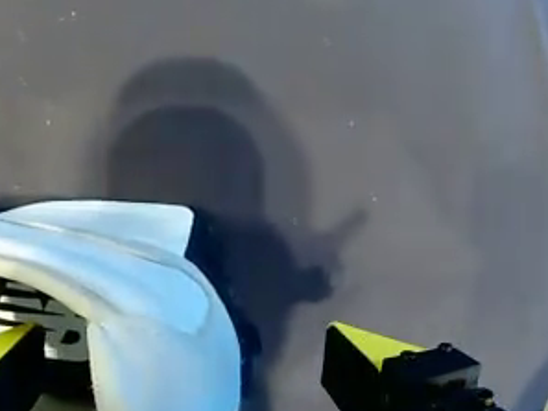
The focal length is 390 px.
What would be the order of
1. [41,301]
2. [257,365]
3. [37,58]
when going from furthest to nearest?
[257,365]
[37,58]
[41,301]

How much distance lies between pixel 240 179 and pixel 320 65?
0.067 meters

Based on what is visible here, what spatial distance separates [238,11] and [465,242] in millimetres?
171

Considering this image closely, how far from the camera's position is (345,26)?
179mm

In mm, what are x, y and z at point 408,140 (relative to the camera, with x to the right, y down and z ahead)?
(70, -31, 190)

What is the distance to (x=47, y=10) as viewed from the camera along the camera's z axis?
14.4 centimetres

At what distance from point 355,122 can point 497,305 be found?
0.491 ft

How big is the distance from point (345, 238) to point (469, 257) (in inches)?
3.29

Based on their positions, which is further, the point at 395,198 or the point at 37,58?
the point at 395,198

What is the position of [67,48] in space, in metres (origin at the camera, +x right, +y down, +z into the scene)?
(-0.091, -0.071, 0.148)

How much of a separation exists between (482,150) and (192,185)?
164 mm

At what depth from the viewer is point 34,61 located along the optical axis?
144 millimetres

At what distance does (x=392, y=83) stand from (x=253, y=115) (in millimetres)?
75

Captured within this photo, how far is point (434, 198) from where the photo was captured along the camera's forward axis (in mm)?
196

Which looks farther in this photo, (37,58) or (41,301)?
(37,58)

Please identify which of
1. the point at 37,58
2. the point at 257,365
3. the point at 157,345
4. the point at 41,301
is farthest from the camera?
the point at 257,365

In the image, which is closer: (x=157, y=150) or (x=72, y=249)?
(x=72, y=249)

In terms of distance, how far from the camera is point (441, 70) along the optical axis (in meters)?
0.194

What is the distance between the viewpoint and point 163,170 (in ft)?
0.531

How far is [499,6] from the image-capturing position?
0.206 metres

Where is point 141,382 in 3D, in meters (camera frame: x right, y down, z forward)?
(-0.025, 0.036, 0.069)

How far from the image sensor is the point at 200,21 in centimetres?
16.2

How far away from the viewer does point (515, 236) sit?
0.702 feet
